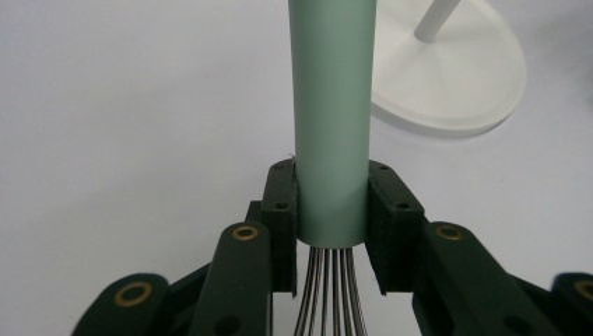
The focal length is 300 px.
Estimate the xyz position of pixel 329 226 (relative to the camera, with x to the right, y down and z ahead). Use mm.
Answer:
(10, 17, 90)

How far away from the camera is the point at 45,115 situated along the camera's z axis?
0.666 feet

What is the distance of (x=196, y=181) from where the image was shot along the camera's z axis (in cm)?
20.0

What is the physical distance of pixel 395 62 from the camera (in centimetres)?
26.6

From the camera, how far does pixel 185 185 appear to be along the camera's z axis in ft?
0.65

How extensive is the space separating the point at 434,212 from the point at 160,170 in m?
0.19

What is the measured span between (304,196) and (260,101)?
15.9 cm

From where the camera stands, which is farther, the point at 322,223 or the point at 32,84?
the point at 32,84

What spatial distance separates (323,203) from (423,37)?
25.9 cm

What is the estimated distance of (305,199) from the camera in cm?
9.1

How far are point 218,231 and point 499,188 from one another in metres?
0.22

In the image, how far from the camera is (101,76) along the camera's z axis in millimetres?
222

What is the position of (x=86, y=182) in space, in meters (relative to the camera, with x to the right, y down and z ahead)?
(-0.132, 0.009, 0.189)

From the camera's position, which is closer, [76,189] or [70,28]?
[76,189]

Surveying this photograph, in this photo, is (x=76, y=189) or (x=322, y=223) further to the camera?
(x=76, y=189)

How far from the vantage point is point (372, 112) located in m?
0.24

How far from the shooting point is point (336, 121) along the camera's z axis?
0.08m
